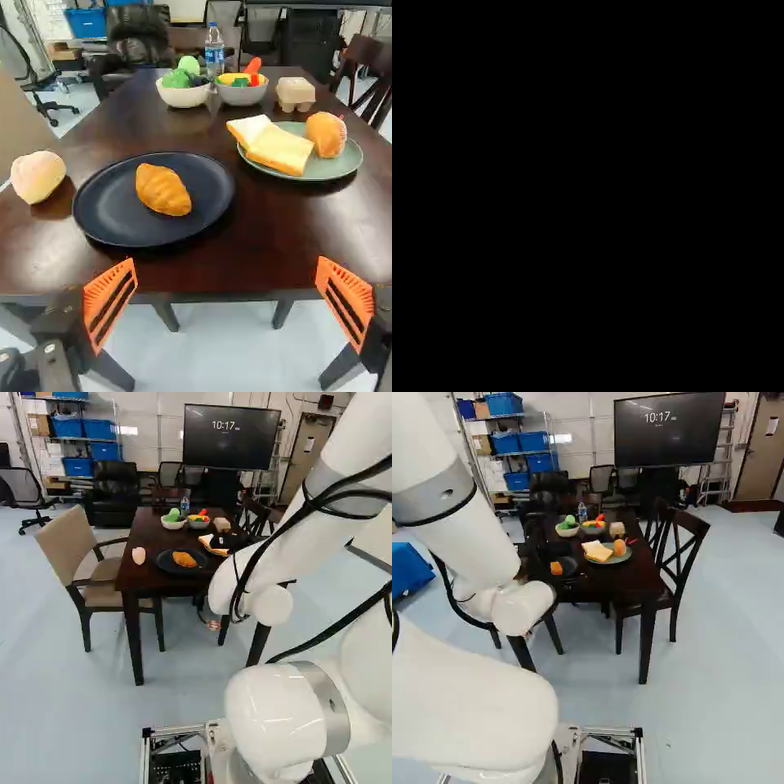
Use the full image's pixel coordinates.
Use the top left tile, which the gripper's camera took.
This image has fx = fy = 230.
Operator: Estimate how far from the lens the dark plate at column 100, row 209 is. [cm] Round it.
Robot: about 38 cm
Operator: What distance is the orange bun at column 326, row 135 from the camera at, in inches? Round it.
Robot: about 17 in
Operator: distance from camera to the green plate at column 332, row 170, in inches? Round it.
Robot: about 16 in
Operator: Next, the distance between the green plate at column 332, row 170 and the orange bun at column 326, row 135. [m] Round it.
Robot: about 0.07 m
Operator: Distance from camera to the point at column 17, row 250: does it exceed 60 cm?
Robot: no
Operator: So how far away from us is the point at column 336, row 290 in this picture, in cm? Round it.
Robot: about 13 cm
